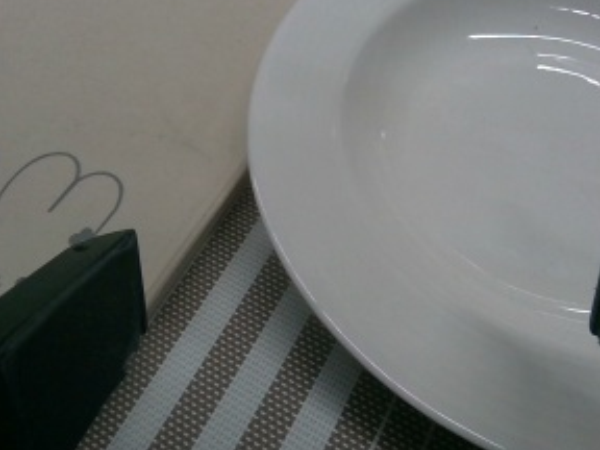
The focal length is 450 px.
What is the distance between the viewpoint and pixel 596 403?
10.4 centimetres

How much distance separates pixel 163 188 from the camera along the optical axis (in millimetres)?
174

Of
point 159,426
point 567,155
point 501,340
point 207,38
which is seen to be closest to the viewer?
point 501,340

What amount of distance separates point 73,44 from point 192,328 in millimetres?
151

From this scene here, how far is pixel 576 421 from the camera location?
0.102m

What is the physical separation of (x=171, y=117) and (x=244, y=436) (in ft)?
0.411

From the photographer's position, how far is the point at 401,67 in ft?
0.566

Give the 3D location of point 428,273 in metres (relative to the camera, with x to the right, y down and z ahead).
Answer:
(0.036, 0.014, 0.125)

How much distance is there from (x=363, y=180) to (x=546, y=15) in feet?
0.372

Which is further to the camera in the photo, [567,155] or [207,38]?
[207,38]

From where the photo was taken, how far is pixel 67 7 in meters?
0.227

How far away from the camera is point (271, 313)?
150 mm

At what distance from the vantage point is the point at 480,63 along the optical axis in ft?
0.584

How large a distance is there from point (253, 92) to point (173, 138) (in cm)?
5.0

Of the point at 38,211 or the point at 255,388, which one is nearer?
the point at 255,388

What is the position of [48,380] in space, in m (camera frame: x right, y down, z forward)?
(-0.034, 0.021, 0.064)

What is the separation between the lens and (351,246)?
127 mm

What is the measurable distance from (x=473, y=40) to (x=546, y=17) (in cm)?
3.2

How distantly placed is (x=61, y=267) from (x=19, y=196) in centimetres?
12.6

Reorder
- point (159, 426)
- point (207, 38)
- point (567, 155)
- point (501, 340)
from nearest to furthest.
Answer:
point (501, 340)
point (159, 426)
point (567, 155)
point (207, 38)

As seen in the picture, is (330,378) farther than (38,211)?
No

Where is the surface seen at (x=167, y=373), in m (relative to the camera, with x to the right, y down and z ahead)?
(-0.041, 0.046, 0.144)

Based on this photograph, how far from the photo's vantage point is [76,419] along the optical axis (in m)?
0.070
